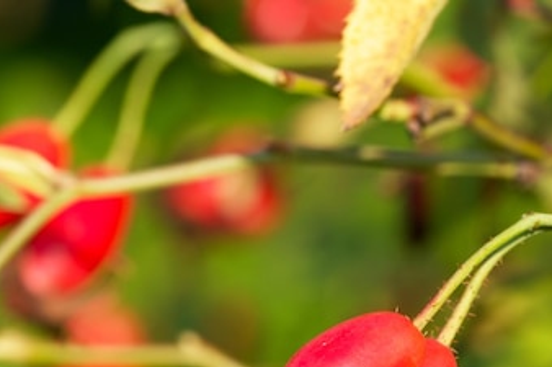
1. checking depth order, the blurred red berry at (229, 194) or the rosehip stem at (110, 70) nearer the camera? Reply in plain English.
For the blurred red berry at (229, 194) versus the rosehip stem at (110, 70), closer to the camera is the rosehip stem.
